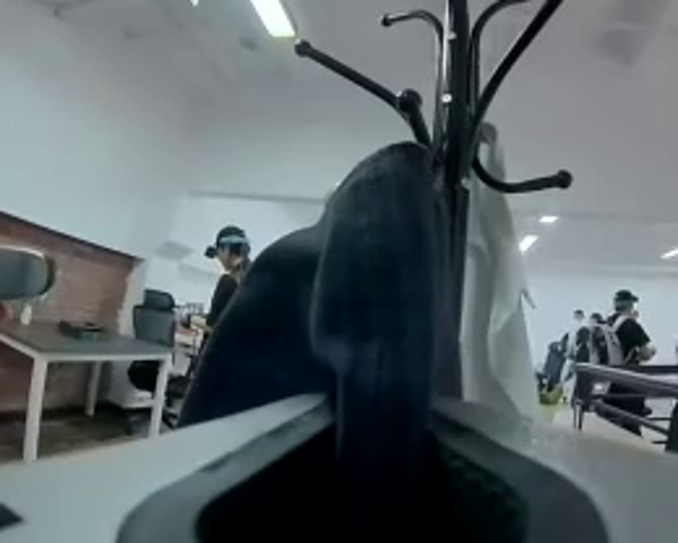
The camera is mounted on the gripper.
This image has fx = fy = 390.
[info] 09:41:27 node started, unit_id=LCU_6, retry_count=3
- Pixel (50, 432) — depth (m)? No need to be exact. Return JSON.
- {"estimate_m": 2.5}
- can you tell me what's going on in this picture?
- it's a low, tilted view of a bright indoor room with dark and white garments hanging on a black rack up close, a desk and office chair on the left, and a few people in the background.
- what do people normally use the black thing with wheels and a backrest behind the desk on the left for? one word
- sitting
- Give me the depth of the point near (452, 37). Measure in m. No need to be exact. Return JSON.
- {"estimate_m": 0.4}
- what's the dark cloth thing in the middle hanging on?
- a black coat rack
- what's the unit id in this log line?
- the unit id is LCU_6.
- Pick the farther one: pixel (603, 40) or pixel (89, 395). Return JSON.
- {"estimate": "pixel (89, 395)"}
